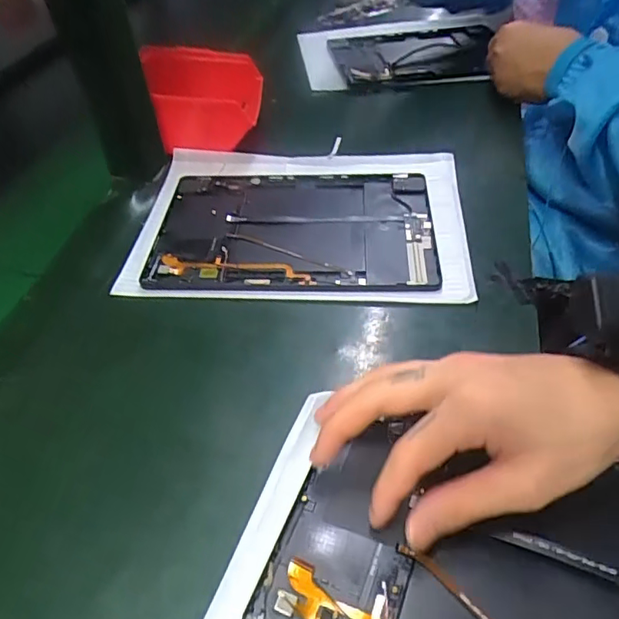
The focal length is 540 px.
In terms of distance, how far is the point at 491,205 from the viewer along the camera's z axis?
50.5cm

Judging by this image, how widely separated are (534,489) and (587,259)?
0.505 m

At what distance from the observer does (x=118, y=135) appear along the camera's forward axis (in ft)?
1.628

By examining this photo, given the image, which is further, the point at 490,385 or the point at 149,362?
the point at 149,362

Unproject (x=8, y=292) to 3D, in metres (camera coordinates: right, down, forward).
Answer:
(-0.246, -0.013, 0.440)

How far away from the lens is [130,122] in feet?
1.631

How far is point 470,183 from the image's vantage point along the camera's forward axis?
1.712ft

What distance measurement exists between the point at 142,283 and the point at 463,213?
0.286 m

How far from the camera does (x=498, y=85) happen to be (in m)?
0.621

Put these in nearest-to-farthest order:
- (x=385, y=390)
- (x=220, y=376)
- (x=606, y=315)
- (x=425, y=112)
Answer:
(x=606, y=315)
(x=385, y=390)
(x=220, y=376)
(x=425, y=112)

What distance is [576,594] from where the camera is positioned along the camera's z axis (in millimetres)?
261

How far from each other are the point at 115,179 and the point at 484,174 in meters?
0.359

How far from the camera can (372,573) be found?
27.0 centimetres

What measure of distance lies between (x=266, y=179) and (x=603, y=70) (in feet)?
1.074

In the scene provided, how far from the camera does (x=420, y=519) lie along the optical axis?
261 mm

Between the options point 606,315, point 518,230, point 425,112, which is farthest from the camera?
point 425,112

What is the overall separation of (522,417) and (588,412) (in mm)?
31

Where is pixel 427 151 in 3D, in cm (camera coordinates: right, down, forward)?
(11.9, -16.0, 54.5)

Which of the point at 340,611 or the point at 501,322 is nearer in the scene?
the point at 340,611

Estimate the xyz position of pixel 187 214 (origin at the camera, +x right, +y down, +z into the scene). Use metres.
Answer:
(-0.110, -0.085, 0.483)

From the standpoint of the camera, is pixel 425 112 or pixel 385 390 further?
pixel 425 112

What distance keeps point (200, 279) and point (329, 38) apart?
50.1 centimetres

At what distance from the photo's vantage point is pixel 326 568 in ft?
0.895
